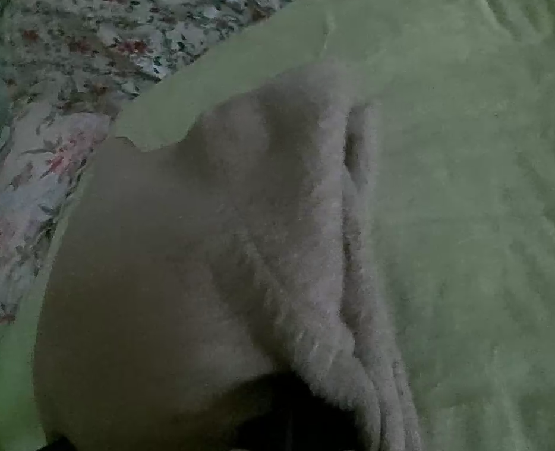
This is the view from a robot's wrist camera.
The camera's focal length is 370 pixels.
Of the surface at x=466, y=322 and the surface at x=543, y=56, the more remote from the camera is the surface at x=543, y=56.
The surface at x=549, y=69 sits 16.6 cm from the camera.
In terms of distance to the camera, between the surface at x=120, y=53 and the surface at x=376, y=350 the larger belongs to the surface at x=120, y=53.
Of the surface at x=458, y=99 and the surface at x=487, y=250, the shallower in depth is the surface at x=487, y=250.
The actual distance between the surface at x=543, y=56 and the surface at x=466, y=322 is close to 18.9 cm.
